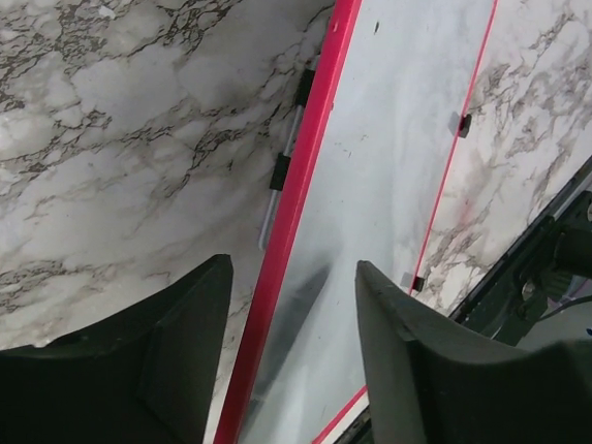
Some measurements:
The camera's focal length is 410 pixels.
measured depth of point [590, 314]: 0.675 m
distance camera to point [546, 276]: 0.544 m
further back: point [57, 162] or point [218, 215]: point [218, 215]
depth to point [132, 177]: 0.248 m
distance from camera to point [294, 212]: 0.115 m
estimated depth of point [165, 151]: 0.255 m
